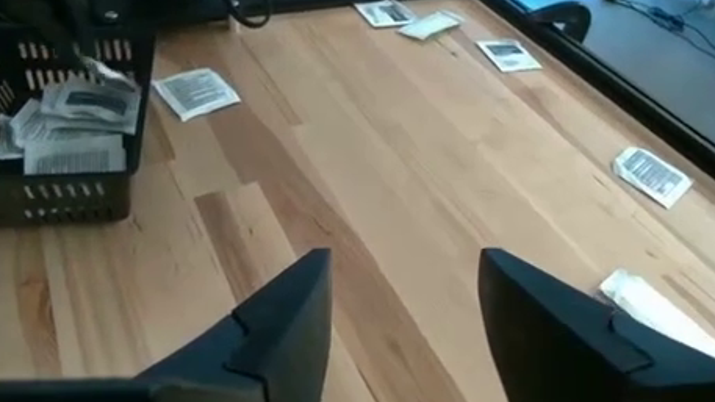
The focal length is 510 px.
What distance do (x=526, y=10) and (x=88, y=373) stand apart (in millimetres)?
547

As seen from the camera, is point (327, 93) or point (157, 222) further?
point (327, 93)

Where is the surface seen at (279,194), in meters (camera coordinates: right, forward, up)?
(-0.053, 0.348, 0.005)

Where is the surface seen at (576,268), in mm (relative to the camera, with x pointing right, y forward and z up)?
(148, 340, -45)

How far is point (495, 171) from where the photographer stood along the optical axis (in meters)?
0.397

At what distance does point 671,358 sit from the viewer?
0.199 feet

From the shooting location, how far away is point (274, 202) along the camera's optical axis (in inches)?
13.52

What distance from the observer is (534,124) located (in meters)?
0.448

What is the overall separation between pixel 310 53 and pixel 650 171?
0.318 metres

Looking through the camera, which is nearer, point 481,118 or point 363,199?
point 363,199

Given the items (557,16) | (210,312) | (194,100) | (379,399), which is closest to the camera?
(379,399)

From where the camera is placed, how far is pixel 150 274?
293 mm

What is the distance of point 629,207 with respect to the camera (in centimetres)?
39.0

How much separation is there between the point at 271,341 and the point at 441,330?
0.795 ft

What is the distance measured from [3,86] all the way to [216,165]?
158 mm

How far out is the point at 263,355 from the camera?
63mm

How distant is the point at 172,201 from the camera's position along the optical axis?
0.332m

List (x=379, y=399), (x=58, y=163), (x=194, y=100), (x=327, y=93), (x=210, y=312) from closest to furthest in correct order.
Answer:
(x=379, y=399) < (x=210, y=312) < (x=58, y=163) < (x=194, y=100) < (x=327, y=93)

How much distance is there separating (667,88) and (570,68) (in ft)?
7.457

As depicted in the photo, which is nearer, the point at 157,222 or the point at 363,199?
the point at 157,222

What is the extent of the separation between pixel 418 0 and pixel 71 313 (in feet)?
1.600

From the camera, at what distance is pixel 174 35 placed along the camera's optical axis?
1.525 feet

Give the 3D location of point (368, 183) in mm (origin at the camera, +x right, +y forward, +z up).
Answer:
(8, 368, 13)
